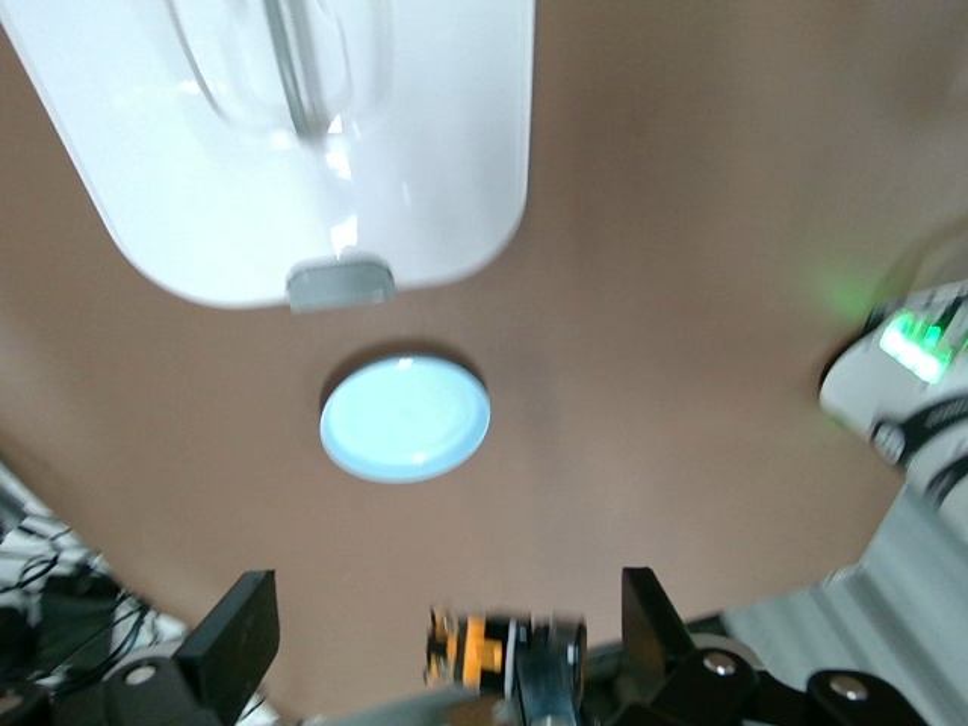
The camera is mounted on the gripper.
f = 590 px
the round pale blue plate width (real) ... 0.187 metres
